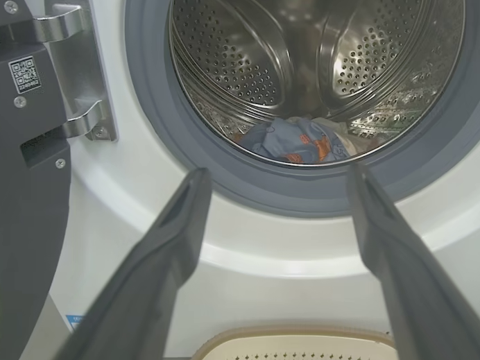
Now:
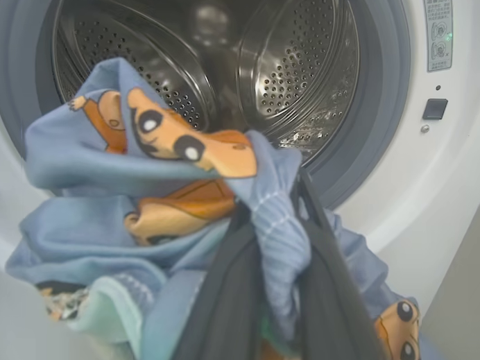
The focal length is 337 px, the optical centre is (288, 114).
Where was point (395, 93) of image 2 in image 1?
out of view
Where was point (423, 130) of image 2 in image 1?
out of view
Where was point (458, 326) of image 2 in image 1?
out of view
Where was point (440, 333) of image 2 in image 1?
out of view
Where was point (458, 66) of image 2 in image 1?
out of view
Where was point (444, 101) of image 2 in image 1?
out of view
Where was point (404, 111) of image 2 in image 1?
out of view
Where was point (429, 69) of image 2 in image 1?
out of view
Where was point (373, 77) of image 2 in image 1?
out of view
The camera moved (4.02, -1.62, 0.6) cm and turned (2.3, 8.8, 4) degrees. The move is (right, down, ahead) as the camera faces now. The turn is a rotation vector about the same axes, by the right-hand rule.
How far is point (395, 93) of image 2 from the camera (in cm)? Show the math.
Match in image 1: out of view, so can't triangulate
Estimated depth ≈ 29.4 cm
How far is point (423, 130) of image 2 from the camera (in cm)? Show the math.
Match in image 1: out of view, so can't triangulate
Estimated depth ≈ 32.4 cm
